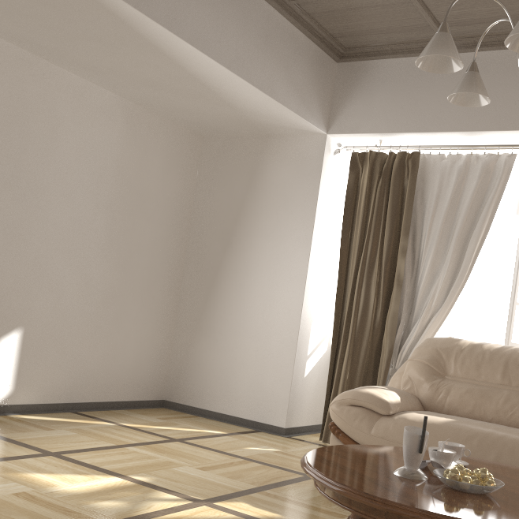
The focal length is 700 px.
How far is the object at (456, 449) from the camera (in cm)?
273.1
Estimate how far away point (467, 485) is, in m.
2.25
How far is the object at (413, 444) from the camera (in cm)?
236.9
